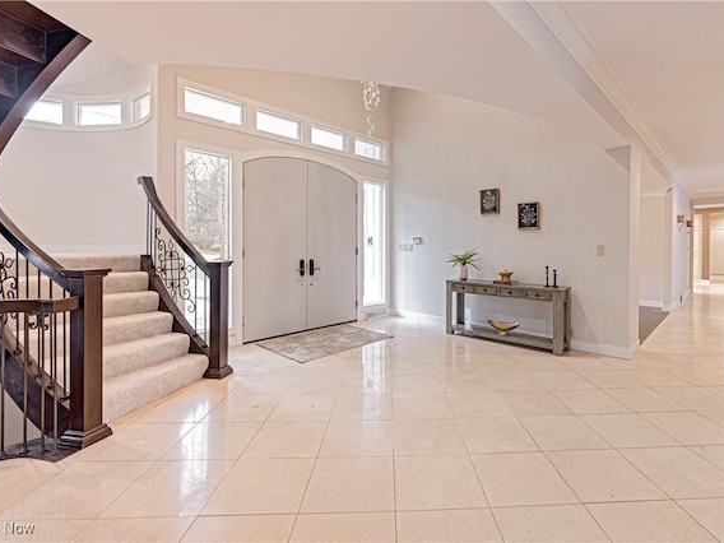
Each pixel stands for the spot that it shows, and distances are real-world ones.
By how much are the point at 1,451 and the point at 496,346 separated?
4557 mm

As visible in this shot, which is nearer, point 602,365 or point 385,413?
point 385,413

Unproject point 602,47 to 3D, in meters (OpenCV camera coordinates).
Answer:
(1.73, -1.61, 2.85)

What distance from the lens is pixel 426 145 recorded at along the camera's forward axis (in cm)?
640

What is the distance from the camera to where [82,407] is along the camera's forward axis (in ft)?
8.17

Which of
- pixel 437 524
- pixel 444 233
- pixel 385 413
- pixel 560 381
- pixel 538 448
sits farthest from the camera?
pixel 444 233

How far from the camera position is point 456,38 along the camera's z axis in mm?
2166

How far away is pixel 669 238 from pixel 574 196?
4.55 meters

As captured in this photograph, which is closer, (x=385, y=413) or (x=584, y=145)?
(x=385, y=413)

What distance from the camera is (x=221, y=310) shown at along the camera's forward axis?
3779mm

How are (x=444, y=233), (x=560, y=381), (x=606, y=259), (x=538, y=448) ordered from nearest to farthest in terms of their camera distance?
1. (x=538, y=448)
2. (x=560, y=381)
3. (x=606, y=259)
4. (x=444, y=233)

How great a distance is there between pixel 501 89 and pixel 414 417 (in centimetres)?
247

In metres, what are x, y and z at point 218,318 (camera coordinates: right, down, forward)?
(-1.33, 0.44, 3.78)

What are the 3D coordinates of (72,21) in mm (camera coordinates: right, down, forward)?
(-1399, -1210, 1975)

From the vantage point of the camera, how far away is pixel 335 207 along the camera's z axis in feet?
19.8

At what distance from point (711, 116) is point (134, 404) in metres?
6.36

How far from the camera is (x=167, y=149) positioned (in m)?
4.30

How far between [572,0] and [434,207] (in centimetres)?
404

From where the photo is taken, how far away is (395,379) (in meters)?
3.74

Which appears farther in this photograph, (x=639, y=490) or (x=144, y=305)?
(x=144, y=305)

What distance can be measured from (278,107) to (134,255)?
102 inches

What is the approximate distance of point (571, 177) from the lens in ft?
15.7

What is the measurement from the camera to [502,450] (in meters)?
2.40
